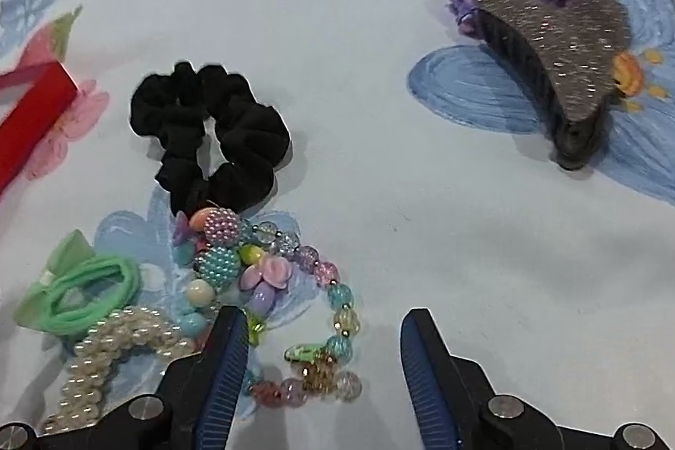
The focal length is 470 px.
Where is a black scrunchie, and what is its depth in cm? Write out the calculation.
Position in the image: (169, 107)
Edge pixels: (162, 159), (271, 107)
Size in the image = sqrt((271 - 162)^2 + (159 - 107)^2) = 121 px
Actual size: about 5.0 cm
Depth = focal length * actual size / size in the image = 470 * 5.0 / 121 = 19.4 cm
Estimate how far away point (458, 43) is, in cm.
20.9
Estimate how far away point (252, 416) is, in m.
0.133
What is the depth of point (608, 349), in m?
0.116
